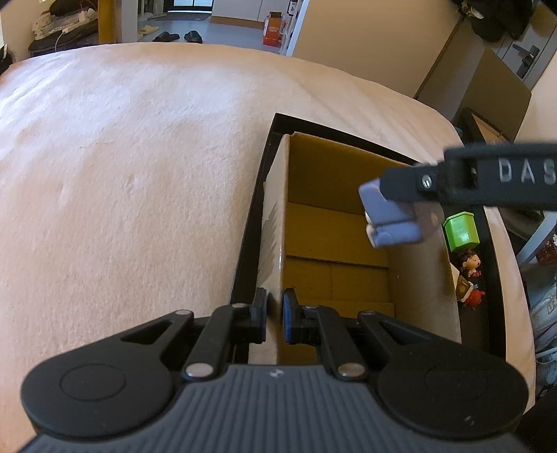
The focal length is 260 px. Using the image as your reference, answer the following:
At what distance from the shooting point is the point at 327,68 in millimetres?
585

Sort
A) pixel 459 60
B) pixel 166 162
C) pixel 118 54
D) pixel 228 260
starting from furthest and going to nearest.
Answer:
pixel 459 60
pixel 118 54
pixel 166 162
pixel 228 260

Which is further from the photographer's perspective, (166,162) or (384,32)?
(384,32)

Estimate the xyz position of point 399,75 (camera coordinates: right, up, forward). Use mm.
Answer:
(825, 1043, 1339)

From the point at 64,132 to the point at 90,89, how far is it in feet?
0.48

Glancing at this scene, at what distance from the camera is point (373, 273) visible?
0.26 metres

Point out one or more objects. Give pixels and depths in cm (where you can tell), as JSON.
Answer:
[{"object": "small purple toy laptop", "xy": [390, 220], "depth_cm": 14.6}, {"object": "white bed cover", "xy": [122, 174], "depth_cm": 26.8}, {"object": "green cube", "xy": [461, 232], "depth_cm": 30.6}, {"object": "open cardboard box", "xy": [334, 244], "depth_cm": 27.1}, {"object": "black tray", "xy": [494, 307]}]

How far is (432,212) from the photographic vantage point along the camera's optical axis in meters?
0.14

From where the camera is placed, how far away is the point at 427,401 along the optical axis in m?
0.04

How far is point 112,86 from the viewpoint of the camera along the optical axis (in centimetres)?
37.0

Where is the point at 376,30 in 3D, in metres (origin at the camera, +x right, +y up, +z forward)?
(0.605, 1.204, 1.103)

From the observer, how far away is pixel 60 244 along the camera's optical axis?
0.21 m

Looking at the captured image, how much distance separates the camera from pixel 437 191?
0.09 metres

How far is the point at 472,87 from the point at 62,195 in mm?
1099

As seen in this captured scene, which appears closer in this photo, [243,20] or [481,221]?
[481,221]

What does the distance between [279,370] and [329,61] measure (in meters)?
1.72

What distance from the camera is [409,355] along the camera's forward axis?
2.38 inches

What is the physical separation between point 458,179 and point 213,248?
21.7cm
